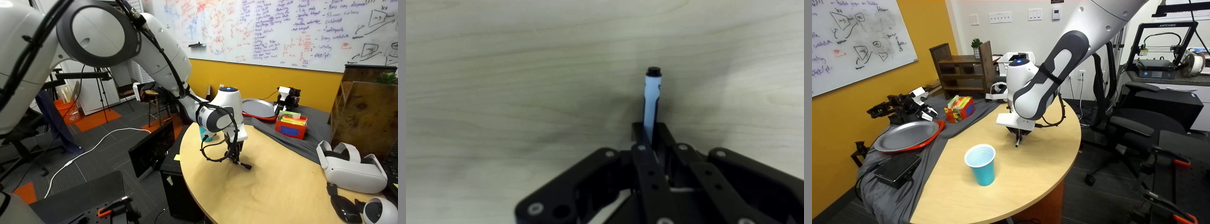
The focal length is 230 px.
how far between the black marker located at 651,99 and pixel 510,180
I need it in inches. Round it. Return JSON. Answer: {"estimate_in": 5}
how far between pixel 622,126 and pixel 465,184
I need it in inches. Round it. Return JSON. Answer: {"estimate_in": 5}
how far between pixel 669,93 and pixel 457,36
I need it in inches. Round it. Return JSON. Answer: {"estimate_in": 6}
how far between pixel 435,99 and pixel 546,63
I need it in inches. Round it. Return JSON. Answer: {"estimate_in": 3}
